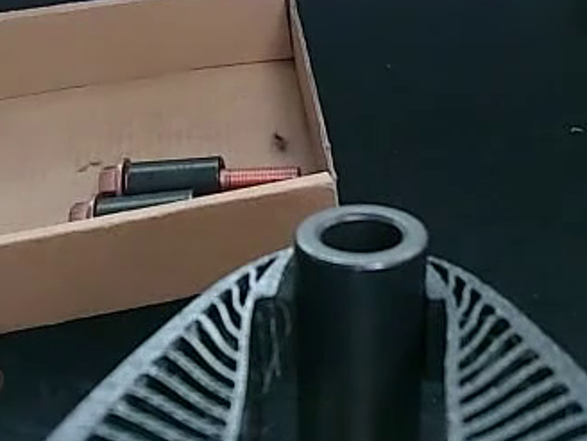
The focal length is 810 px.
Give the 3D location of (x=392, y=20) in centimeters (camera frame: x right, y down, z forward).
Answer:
(5.3, -10.7, 42.4)

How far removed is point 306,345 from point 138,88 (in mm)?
294

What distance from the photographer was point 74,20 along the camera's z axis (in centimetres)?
37.7

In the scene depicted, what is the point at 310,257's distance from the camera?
0.385ft

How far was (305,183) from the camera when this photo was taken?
0.263m

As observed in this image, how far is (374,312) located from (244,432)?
28 millimetres

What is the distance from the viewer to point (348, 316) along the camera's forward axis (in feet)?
0.386

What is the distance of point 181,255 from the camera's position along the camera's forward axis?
276mm

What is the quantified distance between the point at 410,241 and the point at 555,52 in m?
0.299

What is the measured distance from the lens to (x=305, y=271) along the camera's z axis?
0.119m

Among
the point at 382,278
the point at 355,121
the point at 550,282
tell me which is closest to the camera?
the point at 382,278

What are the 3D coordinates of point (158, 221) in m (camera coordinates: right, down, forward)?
(-0.042, 0.000, 0.263)

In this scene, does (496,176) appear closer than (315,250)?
No

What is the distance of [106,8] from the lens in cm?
37.3

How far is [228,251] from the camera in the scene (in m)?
0.279

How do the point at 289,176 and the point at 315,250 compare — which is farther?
the point at 289,176

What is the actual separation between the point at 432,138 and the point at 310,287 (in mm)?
240

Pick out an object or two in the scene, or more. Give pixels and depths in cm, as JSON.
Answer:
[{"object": "black sleeve", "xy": [360, 346], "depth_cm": 12.0}, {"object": "cardboard box", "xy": [86, 246], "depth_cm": 26.7}]
